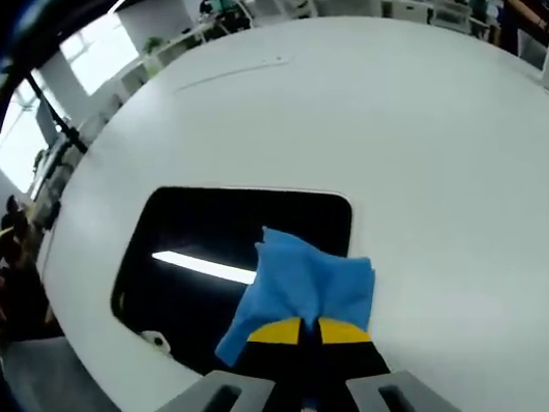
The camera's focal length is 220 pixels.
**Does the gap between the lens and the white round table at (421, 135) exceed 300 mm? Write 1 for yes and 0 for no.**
0

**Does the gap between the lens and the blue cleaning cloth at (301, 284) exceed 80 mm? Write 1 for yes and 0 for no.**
1

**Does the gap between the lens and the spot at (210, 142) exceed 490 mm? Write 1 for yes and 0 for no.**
0

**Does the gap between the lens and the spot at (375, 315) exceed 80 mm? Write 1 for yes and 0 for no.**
1

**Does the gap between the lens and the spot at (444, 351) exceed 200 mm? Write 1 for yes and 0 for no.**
0

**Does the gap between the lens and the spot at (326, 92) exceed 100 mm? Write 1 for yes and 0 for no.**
1

